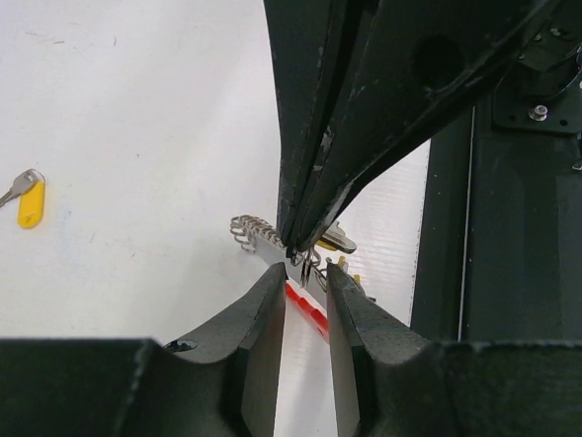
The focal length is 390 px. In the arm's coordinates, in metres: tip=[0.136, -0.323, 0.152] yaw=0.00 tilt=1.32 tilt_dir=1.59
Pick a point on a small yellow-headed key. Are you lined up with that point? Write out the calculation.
Small yellow-headed key: at (33, 201)
Going straight down, the gripper lands at: (304, 272)
Error right in the image ≈ -0.261 m
Error up in the image ≈ 0.120 m
Image right, in the arm's axes = (cos(yaw), sin(yaw)) = (cos(0.00), sin(0.00)) = (1.000, 0.000)
Image up, in the arm's axes = (-sin(yaw), cos(yaw)) = (0.000, 1.000)
Move = error right × image right + error up × image up = -0.261 × (1.000, 0.000) + 0.120 × (0.000, 1.000) = (-0.261, 0.120) m
Target = tip + move = (0.136, -0.323) + (-0.261, 0.120) = (-0.125, -0.203) m
Distance to move = √((-0.261)² + 0.120²) = 0.287 m
Lined up (within 0.02 m)? 0.287 ≥ 0.02, so no
